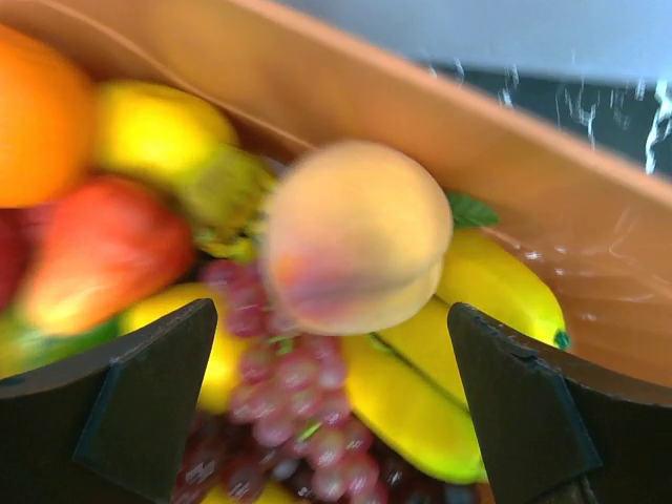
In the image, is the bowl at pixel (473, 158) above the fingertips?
Yes.
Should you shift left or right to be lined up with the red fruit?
I'd say left.
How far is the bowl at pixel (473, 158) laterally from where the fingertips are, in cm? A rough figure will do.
5 cm to the right, more or less.
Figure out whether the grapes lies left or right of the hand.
That's left.
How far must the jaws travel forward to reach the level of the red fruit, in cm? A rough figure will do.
3 cm in the pointing direction.
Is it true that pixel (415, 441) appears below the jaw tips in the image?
Yes.
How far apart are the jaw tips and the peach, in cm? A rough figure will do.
Looks like 3 cm.
